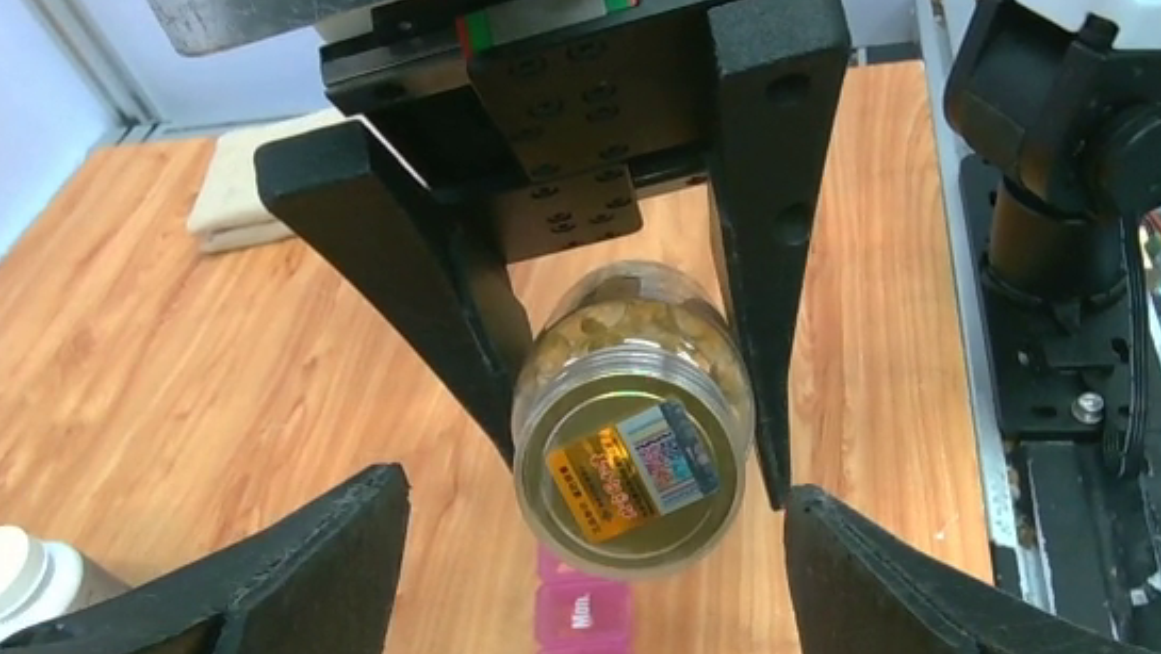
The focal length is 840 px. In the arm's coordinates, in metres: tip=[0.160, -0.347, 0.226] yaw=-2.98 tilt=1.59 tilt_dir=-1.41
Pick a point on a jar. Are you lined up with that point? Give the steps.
Jar: pixel (633, 401)
Going straight down, the gripper lands at: (592, 492)
Offset right in the picture ≈ 0.012 m
Offset up in the picture ≈ 0.005 m
Picture right, in the arm's axes = (cos(yaw), sin(yaw)) = (cos(-2.98), sin(-2.98)) = (-0.987, -0.161)
Picture up, in the arm's axes = (-sin(yaw), cos(yaw)) = (0.161, -0.987)
Move = offset right × picture right + offset up × picture up = 0.012 × (-0.987, -0.161) + 0.005 × (0.161, -0.987) = (-0.011, -0.007) m
Goal = tip + move = (0.160, -0.347) + (-0.011, -0.007) = (0.149, -0.354) m
Length of the move = √((-0.011)² + (-0.007)²) = 0.013 m
Lined up (within 0.02 m)? 0.013 < 0.02, so yes
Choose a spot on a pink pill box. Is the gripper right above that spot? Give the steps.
Pink pill box: pixel (586, 610)
Going straight down, the gripper lands at: (592, 492)
Offset right in the picture ≈ -0.050 m
Offset up in the picture ≈ 0.071 m (measured in the arm's xy plane; from this camera angle, the point appears below the landing spot)
Picture right, in the arm's axes = (cos(yaw), sin(yaw)) = (cos(-2.98), sin(-2.98)) = (-0.987, -0.161)
Picture up, in the arm's axes = (-sin(yaw), cos(yaw)) = (0.161, -0.987)
Move = offset right × picture right + offset up × picture up = -0.050 × (-0.987, -0.161) + 0.071 × (0.161, -0.987) = (0.061, -0.062) m
Goal = tip + move = (0.160, -0.347) + (0.061, -0.062) = (0.221, -0.409) m
Length of the move = √(0.061² + (-0.062)²) = 0.087 m
Lined up (within 0.02 m)? 0.087 ≥ 0.02, so no
